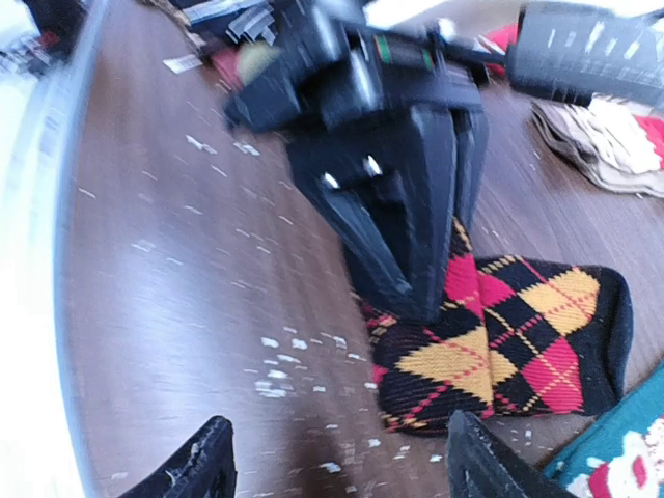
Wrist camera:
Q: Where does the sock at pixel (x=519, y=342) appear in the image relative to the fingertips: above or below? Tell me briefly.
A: The sock at pixel (x=519, y=342) appears above the fingertips in the image.
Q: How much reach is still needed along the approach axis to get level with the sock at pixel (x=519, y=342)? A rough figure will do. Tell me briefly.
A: To be level with the sock at pixel (x=519, y=342), the gripper must still advance 5 centimetres.
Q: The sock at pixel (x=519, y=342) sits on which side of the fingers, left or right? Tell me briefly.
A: Relative to the end effector, the sock at pixel (x=519, y=342) falls on the right.
